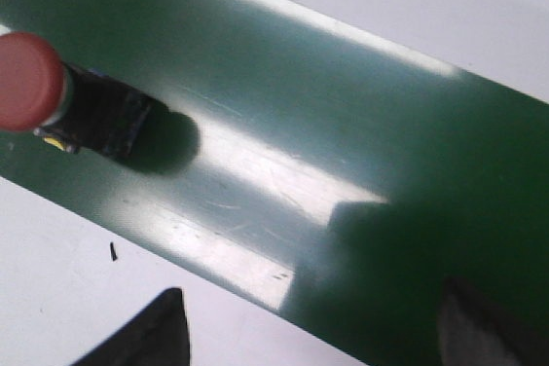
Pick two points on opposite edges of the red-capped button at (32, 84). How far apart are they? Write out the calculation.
Actual size ~ 3.5 cm
Opposite edges: (32, 34), (32, 129)
Size in pixels = 129 - 34 = 95 px
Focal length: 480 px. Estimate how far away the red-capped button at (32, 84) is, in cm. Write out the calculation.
Distance = focal length * actual size / size in pixels = 480 * 3.5 / 95 = 17.7 cm
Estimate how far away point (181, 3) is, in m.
0.256
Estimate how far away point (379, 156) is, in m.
0.238
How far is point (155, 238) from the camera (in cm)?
25.0
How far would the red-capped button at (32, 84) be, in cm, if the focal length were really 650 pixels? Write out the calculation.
Distance = focal length * actual size / size in pixels = 650 * 3.5 / 95 = 23.9 cm
